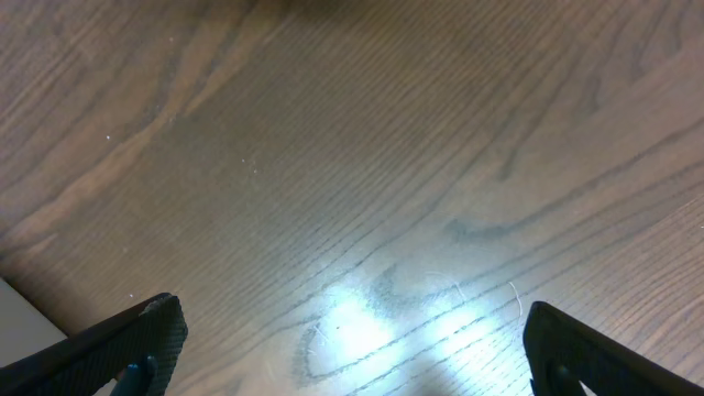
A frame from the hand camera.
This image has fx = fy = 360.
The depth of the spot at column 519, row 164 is 25.5 cm.
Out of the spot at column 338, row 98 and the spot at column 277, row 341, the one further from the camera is the spot at column 277, row 341.
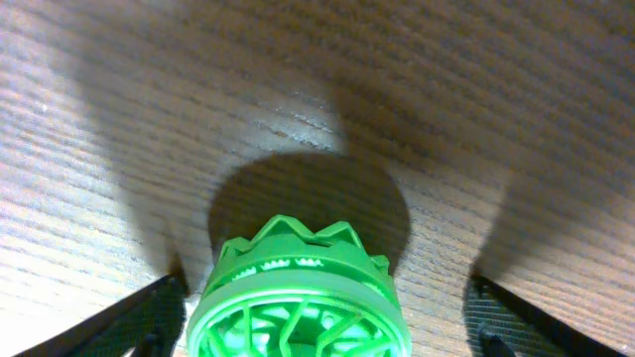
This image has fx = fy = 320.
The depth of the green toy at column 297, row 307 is 6.4 cm.
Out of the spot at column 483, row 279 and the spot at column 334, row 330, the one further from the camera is the spot at column 483, row 279.
